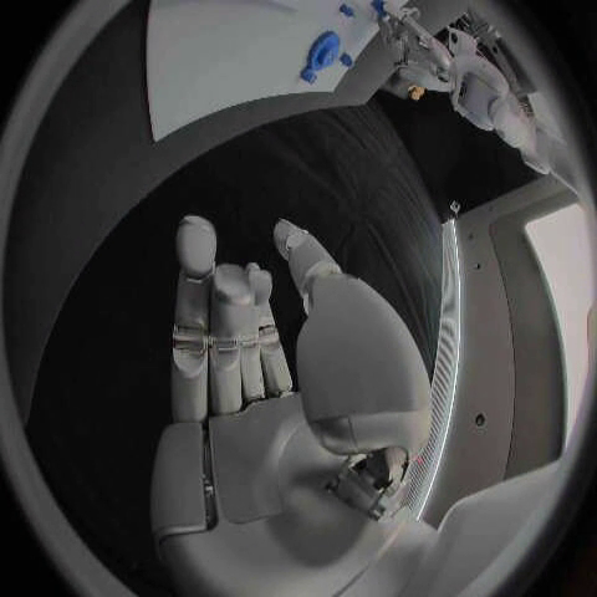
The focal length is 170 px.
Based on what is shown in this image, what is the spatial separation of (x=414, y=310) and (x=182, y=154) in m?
1.419

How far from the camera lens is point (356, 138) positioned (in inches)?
41.40

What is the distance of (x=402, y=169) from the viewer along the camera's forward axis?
4.679 ft

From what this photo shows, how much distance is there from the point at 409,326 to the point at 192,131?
131.9cm

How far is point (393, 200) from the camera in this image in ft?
3.800

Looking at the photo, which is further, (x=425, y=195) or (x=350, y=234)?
(x=425, y=195)

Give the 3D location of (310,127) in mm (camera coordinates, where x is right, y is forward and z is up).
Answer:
(99, 814, 827)

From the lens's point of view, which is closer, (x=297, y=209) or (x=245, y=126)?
(x=245, y=126)

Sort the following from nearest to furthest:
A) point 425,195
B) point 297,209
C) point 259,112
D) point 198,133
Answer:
1. point 198,133
2. point 259,112
3. point 297,209
4. point 425,195

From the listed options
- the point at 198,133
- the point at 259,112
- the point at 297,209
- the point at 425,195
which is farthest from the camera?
the point at 425,195

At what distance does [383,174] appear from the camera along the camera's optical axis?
45.57 inches

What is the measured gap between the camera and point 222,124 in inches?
6.69

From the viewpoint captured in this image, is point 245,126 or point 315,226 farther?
point 315,226

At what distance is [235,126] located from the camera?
7.52 inches

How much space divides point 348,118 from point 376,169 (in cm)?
44.2

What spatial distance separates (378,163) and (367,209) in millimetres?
581

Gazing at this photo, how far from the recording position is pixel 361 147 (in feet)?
3.479

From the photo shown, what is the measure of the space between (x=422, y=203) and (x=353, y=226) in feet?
5.091

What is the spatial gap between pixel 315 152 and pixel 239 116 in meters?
0.777

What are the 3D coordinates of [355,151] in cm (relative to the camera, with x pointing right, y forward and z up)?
(44.7, 100.1, 86.0)

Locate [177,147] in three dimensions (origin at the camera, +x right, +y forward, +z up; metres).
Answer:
(-0.139, 0.139, 0.143)

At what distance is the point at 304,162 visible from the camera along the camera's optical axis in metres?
0.742

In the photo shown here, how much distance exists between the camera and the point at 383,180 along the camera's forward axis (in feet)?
3.723
